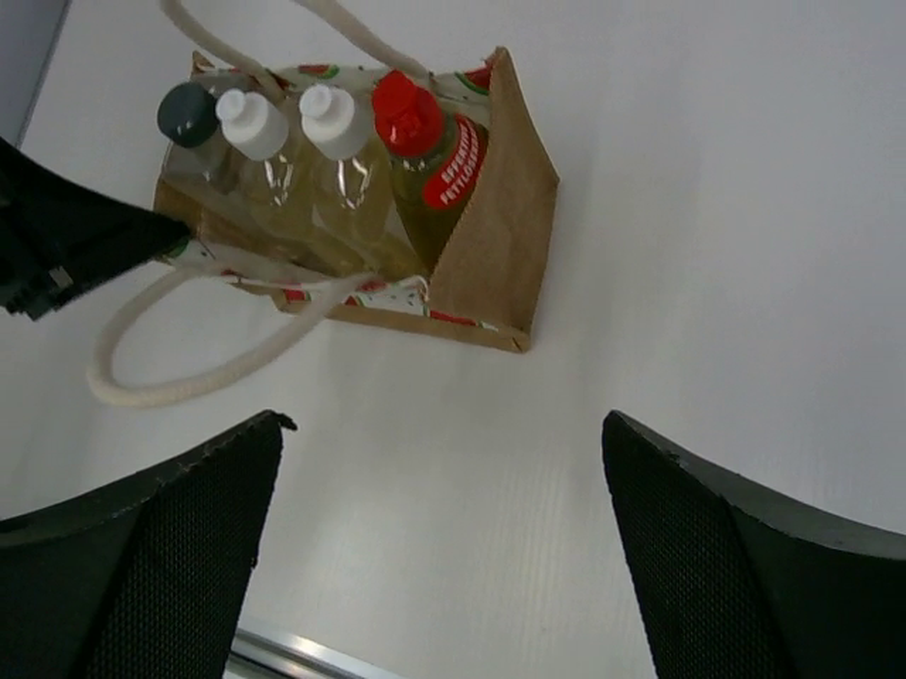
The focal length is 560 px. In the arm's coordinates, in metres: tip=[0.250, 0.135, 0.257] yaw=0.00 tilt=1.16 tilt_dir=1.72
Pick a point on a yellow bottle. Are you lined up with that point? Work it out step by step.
Yellow bottle: pixel (275, 183)
Going straight down, the gripper lands at: (559, 466)
Error right in the picture ≈ -0.132 m
Error up in the picture ≈ 0.150 m
Picture right, in the arm's axes = (cos(yaw), sin(yaw)) = (cos(0.00), sin(0.00)) = (1.000, 0.000)
Picture up, in the arm's axes = (-sin(yaw), cos(yaw)) = (0.000, 1.000)
Move = error right × picture right + error up × picture up = -0.132 × (1.000, 0.000) + 0.150 × (0.000, 1.000) = (-0.132, 0.150) m
New position = tip + move = (0.250, 0.135) + (-0.132, 0.150) = (0.118, 0.285) m
Distance to move = √((-0.132)² + 0.150²) = 0.200 m
Lined up (within 0.02 m)? 0.200 ≥ 0.02, so no
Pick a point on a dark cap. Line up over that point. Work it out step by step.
Dark cap: pixel (187, 119)
Going straight down, the gripper lands at: (559, 466)
Error right in the picture ≈ -0.169 m
Error up in the picture ≈ 0.178 m
Picture right, in the arm's axes = (cos(yaw), sin(yaw)) = (cos(0.00), sin(0.00)) = (1.000, 0.000)
Picture up, in the arm's axes = (-sin(yaw), cos(yaw)) = (0.000, 1.000)
Move = error right × picture right + error up × picture up = -0.169 × (1.000, 0.000) + 0.178 × (0.000, 1.000) = (-0.169, 0.178) m
New position = tip + move = (0.250, 0.135) + (-0.169, 0.178) = (0.081, 0.313) m
Distance to move = √((-0.169)² + 0.178²) = 0.245 m
Lined up to begin with (within 0.02 m)? 0.245 ≥ 0.02, so no
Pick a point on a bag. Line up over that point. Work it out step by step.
Bag: pixel (479, 296)
Going straight down, the gripper lands at: (559, 466)
Error right in the picture ≈ -0.027 m
Error up in the picture ≈ 0.089 m
Picture right, in the arm's axes = (cos(yaw), sin(yaw)) = (cos(0.00), sin(0.00)) = (1.000, 0.000)
Picture up, in the arm's axes = (-sin(yaw), cos(yaw)) = (0.000, 1.000)
Move = error right × picture right + error up × picture up = -0.027 × (1.000, 0.000) + 0.089 × (0.000, 1.000) = (-0.027, 0.089) m
New position = tip + move = (0.250, 0.135) + (-0.027, 0.089) = (0.223, 0.224) m
Distance to move = √((-0.027)² + 0.089²) = 0.093 m
Lined up to begin with (within 0.02 m)? 0.093 ≥ 0.02, so no
